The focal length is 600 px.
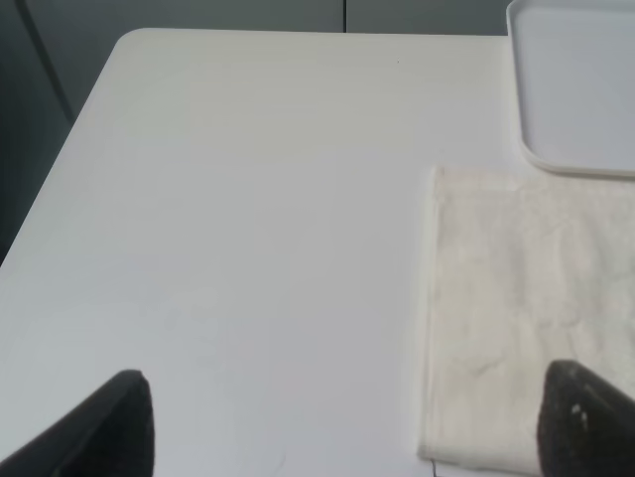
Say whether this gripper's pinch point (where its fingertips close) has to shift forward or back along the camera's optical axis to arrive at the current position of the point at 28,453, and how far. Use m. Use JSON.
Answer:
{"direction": "back", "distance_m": 0.035}

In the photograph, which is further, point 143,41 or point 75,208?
point 143,41

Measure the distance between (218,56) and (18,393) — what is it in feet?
1.289

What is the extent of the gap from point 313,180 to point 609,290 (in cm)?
25.3

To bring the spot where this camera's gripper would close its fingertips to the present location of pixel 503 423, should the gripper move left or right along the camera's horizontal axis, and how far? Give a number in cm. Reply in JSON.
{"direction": "right", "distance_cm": 11.3}

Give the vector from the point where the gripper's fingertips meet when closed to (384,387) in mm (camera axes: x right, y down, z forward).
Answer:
(39, 69, 289)

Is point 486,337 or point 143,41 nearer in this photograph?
point 486,337

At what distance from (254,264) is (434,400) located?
0.564 ft

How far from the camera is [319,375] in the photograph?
41.8 cm

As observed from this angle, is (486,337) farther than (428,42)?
No

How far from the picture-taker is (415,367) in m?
0.423

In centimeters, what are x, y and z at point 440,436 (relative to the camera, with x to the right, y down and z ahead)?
(7.5, 12.5, 38.9)

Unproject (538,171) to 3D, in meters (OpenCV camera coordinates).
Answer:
(0.191, -0.063, 0.536)

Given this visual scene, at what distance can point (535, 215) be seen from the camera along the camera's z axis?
1.633ft

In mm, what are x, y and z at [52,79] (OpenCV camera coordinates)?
(-375, -226, 842)

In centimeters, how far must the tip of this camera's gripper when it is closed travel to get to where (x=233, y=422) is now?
29.4

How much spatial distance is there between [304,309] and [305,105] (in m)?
0.235

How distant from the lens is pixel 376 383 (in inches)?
16.35

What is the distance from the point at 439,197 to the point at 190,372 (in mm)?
249

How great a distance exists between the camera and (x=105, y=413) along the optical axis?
10.0 centimetres

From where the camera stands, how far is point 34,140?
93.3 centimetres

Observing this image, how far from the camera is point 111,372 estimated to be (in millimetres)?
420

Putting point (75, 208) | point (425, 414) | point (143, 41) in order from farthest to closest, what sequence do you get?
point (143, 41) > point (75, 208) > point (425, 414)

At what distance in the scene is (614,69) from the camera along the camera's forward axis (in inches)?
24.45

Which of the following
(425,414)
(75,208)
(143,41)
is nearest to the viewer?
(425,414)

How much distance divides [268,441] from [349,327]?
0.100 meters

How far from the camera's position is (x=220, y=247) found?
19.18 inches
